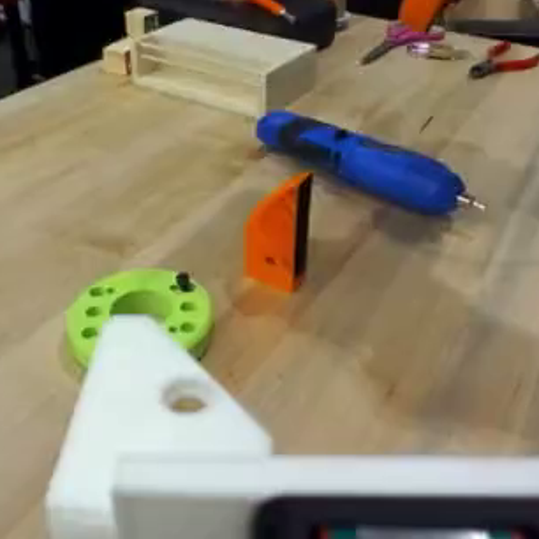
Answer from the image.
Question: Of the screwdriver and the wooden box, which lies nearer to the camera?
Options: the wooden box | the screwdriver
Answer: the screwdriver

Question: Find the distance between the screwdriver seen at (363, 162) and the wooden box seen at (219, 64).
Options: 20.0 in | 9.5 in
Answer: 9.5 in

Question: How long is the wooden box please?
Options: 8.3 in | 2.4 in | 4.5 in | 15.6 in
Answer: 8.3 in

